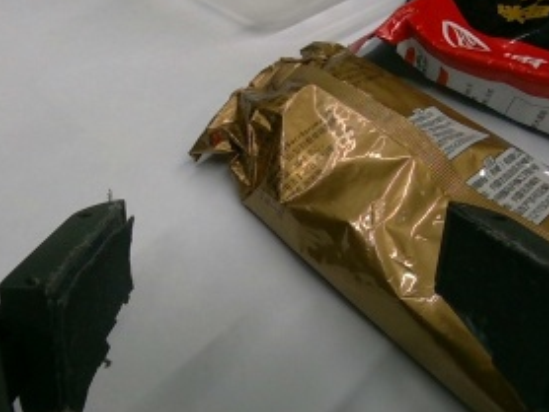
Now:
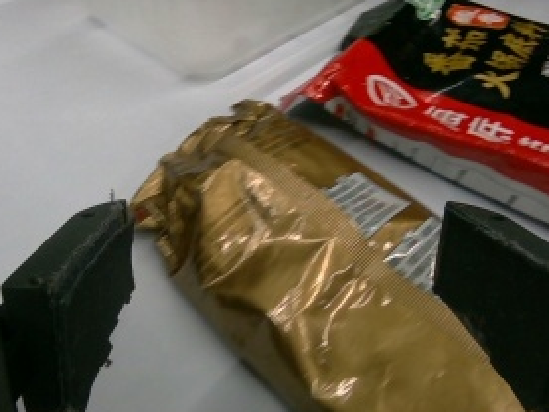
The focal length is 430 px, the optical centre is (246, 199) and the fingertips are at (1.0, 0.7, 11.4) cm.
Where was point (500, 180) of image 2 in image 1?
out of view
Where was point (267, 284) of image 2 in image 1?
[348, 197]
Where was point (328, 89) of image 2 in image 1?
[400, 31]
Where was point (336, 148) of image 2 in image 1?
[410, 86]
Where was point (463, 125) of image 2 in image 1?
[543, 67]
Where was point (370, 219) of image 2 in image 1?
[451, 143]
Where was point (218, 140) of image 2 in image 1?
[290, 74]
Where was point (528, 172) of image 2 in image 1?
out of view
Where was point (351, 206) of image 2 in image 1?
[431, 132]
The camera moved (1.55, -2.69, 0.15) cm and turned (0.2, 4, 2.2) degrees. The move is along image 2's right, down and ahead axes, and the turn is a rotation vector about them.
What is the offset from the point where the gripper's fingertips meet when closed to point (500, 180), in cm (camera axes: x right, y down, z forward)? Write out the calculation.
Match in image 1: out of view, so can't triangulate
Depth ≈ 17.0 cm
Right of the camera = (x - centre x) · depth / focal length = (500 - 246) · 17.0 / 430 = 10.0 cm
Down from the camera = (y - centre y) · depth / focal length = (180 - 199) · 17.0 / 430 = -0.8 cm
Offset = (right, down, depth) - fingertips = (10.0, -0.8, 17.0) - (1.0, 0.7, 11.4) = (9.0, -1.5, 5.6) cm
Would the fingertips close on that exact spot? no
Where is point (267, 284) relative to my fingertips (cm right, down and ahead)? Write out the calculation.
Match in image 1: (348, 197)
Lens distortion: small
Without the rotation = (348, 197) rotated by (-0.2, -4, -2.2) degrees = (317, 195)
Disparity in y = 195 - 284 = -89 px
Pixels from centre = 195 - 199 = -4 px
Depth = (focal length · move down - pixels from centre · move ahead) / disparity = (430 · (-2.69) - (-4) · 0.15) / (-89) = (-1156.7 - (-0.6)) / (-89) = -1156.1 / (-89) = 13.0 cm
Right of the camera = (x - centre x) · depth / focal length = (267 - 246) · 13.0 / 430 = 0.6 cm
Down from the camera = (y - centre y) · depth / focal length = (284 - 199) · 13.0 / 430 = 2.6 cm
Offset = (right, down, depth) - fingertips = (0.6, 2.6, 13.0) - (1.0, 0.7, 11.4) = (-0.4, 1.9, 1.6) cm
Would the fingertips close on that exact spot? no
